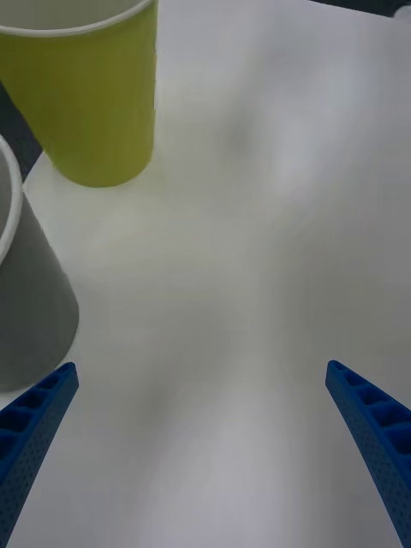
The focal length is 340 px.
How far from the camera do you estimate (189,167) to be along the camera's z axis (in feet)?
1.715

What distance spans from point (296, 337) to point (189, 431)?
0.168 m

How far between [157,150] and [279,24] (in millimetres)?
437

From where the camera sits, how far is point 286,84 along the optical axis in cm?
62.1

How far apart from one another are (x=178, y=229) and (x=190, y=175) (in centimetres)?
9.9

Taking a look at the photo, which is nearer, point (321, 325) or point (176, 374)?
point (176, 374)

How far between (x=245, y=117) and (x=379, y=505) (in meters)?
0.571

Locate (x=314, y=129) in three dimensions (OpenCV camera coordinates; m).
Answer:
(0.189, -0.251, 0.574)

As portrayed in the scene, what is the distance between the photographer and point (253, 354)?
0.406 m

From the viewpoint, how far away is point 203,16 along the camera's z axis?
2.288ft

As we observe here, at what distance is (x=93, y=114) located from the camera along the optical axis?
0.371 m

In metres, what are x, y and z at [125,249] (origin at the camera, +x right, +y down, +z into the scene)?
(-0.107, -0.036, 0.455)

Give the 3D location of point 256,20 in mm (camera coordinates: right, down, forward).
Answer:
(110, -538, 702)

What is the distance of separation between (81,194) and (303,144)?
0.365m

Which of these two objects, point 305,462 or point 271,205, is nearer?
point 305,462

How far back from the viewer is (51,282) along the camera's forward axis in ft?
0.979

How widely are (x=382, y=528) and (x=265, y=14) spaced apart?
35.53 inches

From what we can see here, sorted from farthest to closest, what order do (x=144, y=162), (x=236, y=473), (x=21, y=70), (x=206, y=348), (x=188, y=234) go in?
1. (x=144, y=162)
2. (x=188, y=234)
3. (x=206, y=348)
4. (x=236, y=473)
5. (x=21, y=70)

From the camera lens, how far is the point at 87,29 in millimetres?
284

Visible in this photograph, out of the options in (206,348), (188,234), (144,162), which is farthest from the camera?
(144,162)

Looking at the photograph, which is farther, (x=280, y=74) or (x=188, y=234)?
(x=280, y=74)

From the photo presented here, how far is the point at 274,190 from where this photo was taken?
514mm

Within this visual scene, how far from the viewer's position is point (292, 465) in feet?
1.174
